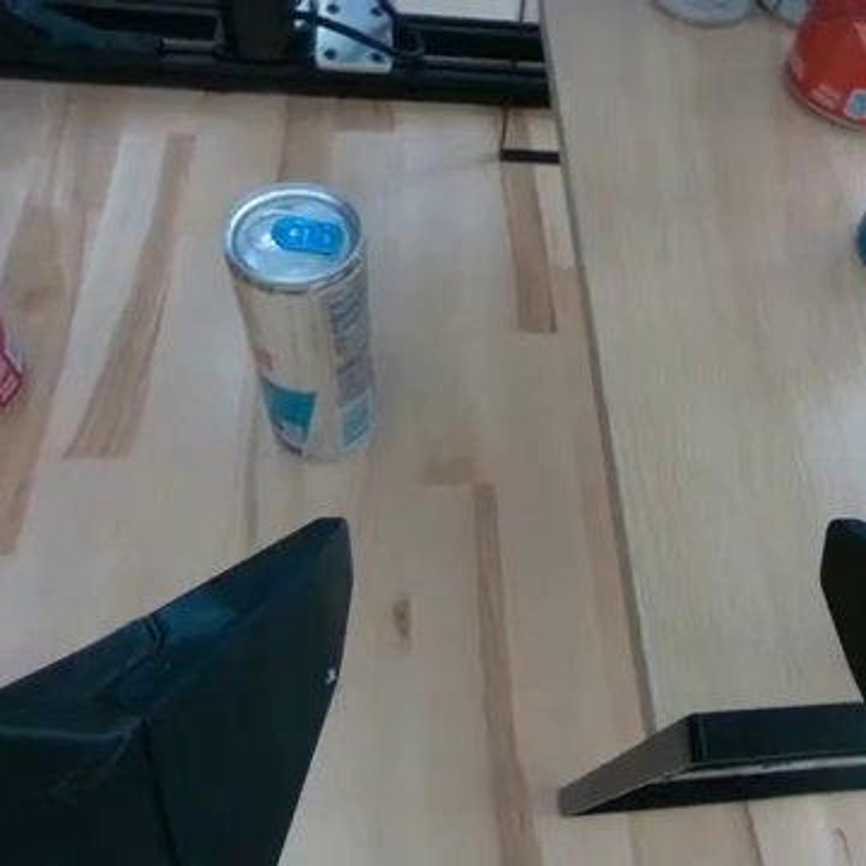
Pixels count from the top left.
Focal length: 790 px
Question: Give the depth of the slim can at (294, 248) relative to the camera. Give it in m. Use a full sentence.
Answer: From where the picture was taken, the slim can at (294, 248) is about 0.292 m away.

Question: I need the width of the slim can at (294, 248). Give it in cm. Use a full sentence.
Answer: The slim can at (294, 248) is approximately 4.7 cm in width.

